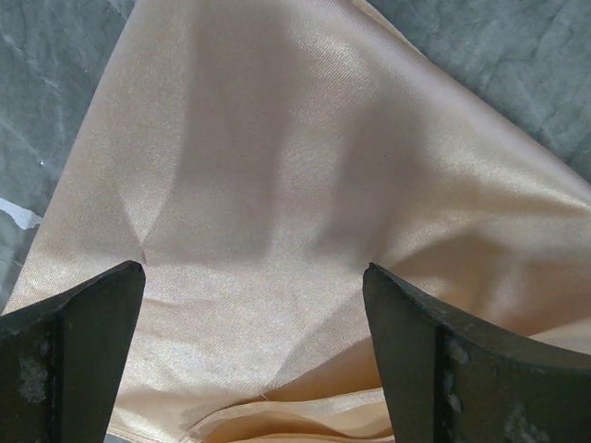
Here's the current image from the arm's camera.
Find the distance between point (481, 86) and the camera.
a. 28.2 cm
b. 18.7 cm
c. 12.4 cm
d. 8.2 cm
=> c
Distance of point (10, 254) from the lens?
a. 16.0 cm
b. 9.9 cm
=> a
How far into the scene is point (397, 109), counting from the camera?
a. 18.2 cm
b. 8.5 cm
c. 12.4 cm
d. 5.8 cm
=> c
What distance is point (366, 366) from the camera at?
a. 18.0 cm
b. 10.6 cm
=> a
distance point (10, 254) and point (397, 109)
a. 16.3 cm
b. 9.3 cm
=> a
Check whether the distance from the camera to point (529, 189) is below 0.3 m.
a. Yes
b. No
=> a
